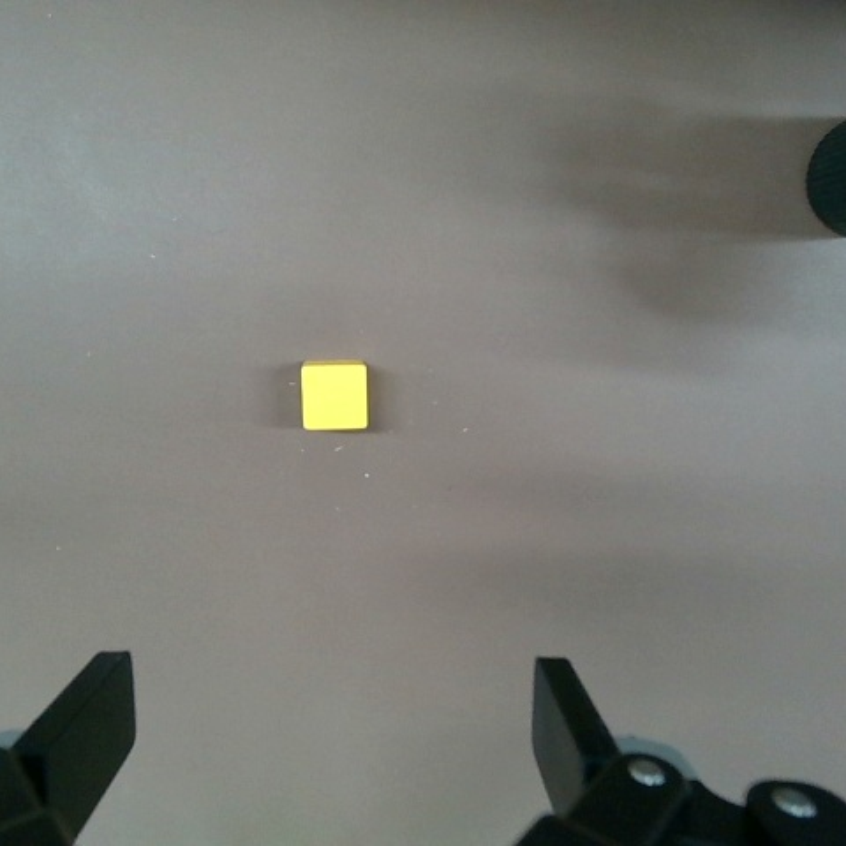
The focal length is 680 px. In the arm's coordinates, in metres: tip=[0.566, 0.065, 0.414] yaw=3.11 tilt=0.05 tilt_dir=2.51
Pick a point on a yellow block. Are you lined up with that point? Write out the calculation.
Yellow block: pixel (335, 386)
Going straight down, the gripper lands at: (347, 426)
Gap right in the image ≈ -0.008 m
Gap up in the image ≈ 0.038 m
Image right, in the arm's axes = (cos(yaw), sin(yaw)) = (cos(3.11), sin(3.11)) = (-1.000, 0.032)
Image up, in the arm's axes = (-sin(yaw), cos(yaw)) = (-0.032, -1.000)
Move = gap right × image right + gap up × image up = -0.008 × (-1.000, 0.032) + 0.038 × (-0.032, -1.000) = (0.007, -0.038) m
Goal = tip + move = (0.566, 0.065) + (0.007, -0.038) = (0.573, 0.027) m
Length of the move = √(0.007² + (-0.038)²) = 0.039 m
Lined up (within 0.02 m)? 0.039 ≥ 0.02, so no
